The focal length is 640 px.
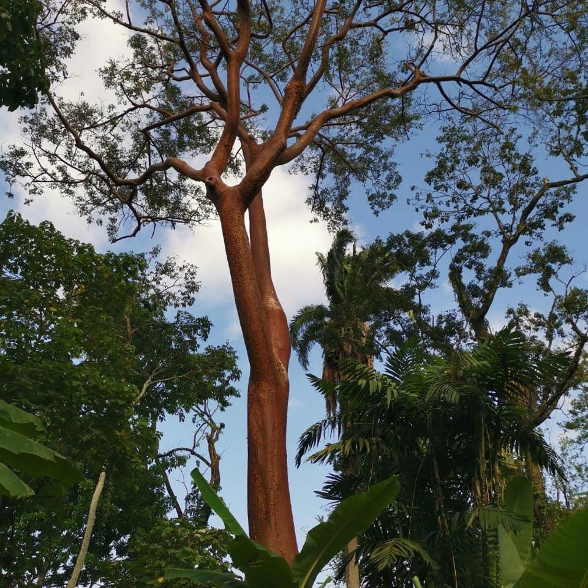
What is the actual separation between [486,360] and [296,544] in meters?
2.77

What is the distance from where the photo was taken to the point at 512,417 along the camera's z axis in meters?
6.59

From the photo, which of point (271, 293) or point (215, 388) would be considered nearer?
point (271, 293)

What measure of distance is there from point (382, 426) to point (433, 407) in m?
0.61

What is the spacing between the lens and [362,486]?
695 cm

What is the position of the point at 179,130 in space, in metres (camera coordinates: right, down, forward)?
(-2.23, -3.19, 12.56)

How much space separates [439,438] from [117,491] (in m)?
11.7

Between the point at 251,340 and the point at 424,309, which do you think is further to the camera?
the point at 424,309

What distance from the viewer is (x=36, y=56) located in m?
6.16

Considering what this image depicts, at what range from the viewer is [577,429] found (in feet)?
74.4

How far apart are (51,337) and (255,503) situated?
7.16 m

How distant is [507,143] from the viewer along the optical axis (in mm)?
14391

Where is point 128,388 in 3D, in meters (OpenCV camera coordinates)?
(-2.83, 1.62, 11.00)

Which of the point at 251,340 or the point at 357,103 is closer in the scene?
the point at 251,340

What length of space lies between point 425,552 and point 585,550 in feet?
8.61

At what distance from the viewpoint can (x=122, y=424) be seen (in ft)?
36.6

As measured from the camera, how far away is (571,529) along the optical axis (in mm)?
3457

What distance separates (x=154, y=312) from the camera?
18422mm

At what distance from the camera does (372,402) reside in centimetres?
713

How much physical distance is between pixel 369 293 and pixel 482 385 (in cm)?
1135

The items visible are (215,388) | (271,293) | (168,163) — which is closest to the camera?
(271,293)

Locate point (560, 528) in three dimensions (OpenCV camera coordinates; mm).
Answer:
(1445, 1269, 3484)

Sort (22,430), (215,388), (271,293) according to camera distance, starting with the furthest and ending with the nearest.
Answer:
(215,388) > (271,293) > (22,430)
